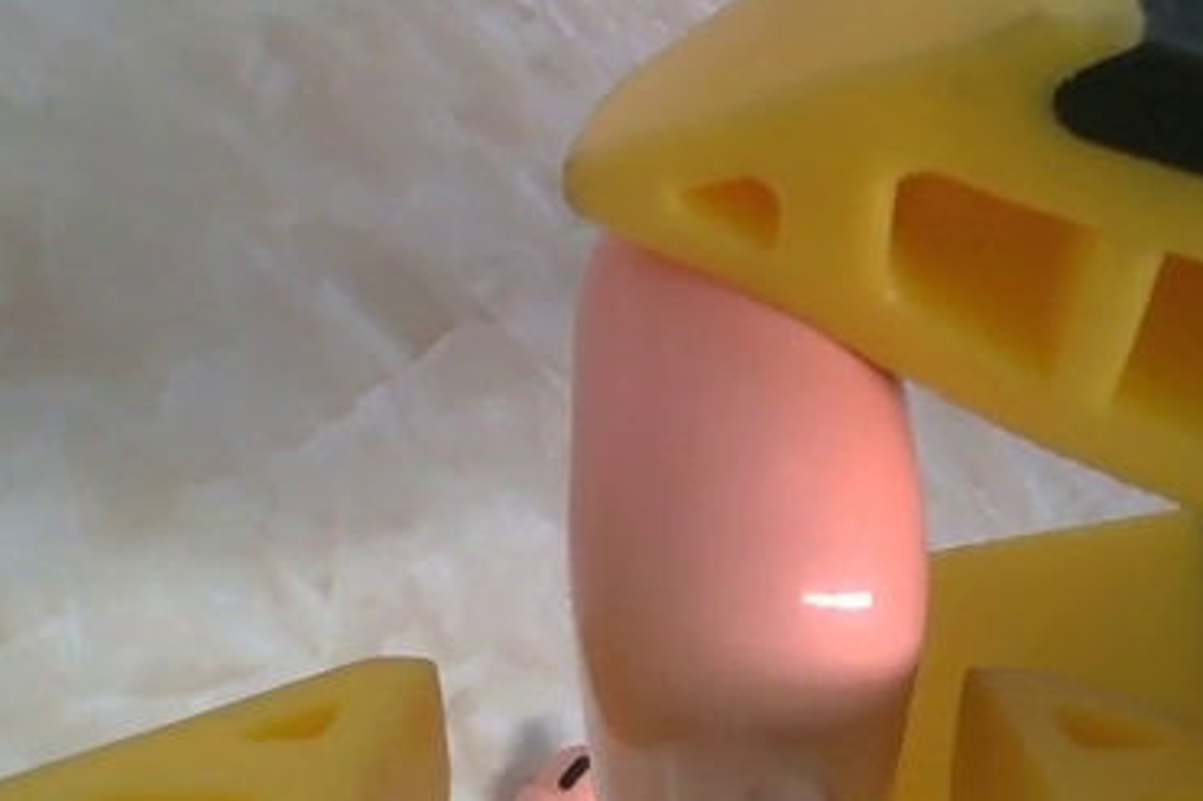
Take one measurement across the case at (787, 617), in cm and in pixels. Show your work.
Actual size ~ 1.9 cm
Endpoints: (575, 617), (925, 617)
Size in the image = 925 - 575 = 350 px
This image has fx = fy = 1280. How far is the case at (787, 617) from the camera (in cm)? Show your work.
Distance = focal length * actual size / size in the image = 1280 * 1.9 / 350 = 6.9 cm
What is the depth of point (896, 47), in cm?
6.2
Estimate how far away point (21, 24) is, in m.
0.24
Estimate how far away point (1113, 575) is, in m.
0.13
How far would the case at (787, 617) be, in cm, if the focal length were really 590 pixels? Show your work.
Distance = focal length * actual size / size in the image = 590 * 1.9 / 350 = 3.2 cm
